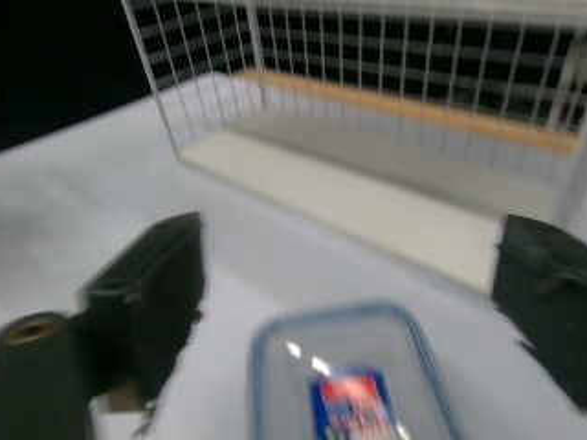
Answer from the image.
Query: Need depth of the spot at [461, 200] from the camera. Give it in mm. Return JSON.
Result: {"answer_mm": 350}
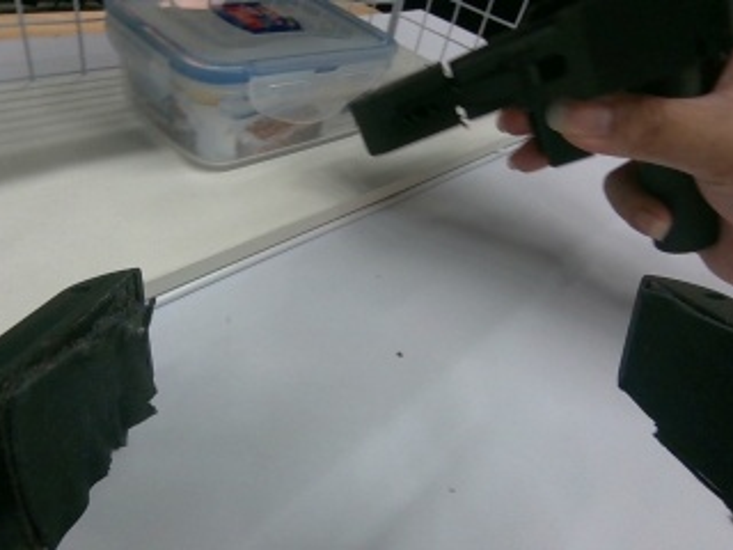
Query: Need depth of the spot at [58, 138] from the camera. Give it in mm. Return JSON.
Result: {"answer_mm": 216}
